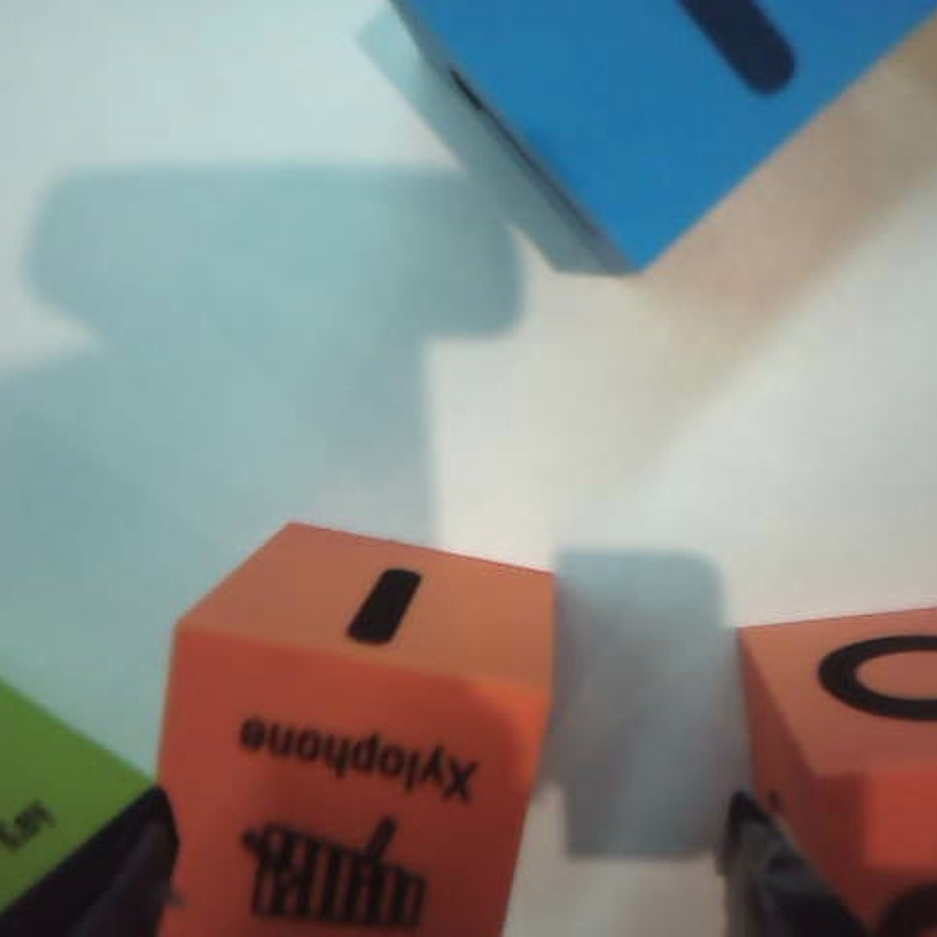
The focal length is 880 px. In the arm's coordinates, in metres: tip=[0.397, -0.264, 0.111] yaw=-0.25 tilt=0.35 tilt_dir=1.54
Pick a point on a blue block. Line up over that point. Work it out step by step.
Blue block: pixel (641, 106)
Where the gripper would land: (475, 725)
Error right in the picture: about 0.018 m
Error up in the picture: about 0.079 m
Picture right, in the arm's axes = (cos(yaw), sin(yaw)) = (cos(-0.25), sin(-0.25)) = (0.969, -0.247)
Picture up, in the arm's axes = (-sin(yaw), cos(yaw)) = (0.247, 0.969)
Move = error right * picture right + error up * picture up = 0.018 * (0.969, -0.247) + 0.079 * (0.247, 0.969) = (0.037, 0.072) m
Target = tip + move = (0.397, -0.264) + (0.037, 0.072) = (0.434, -0.192) m
Length of the move = sqrt(0.037^2 + 0.072^2) = 0.081 m
Lined up already (within 0.02 m)? 0.081 >= 0.02, so no
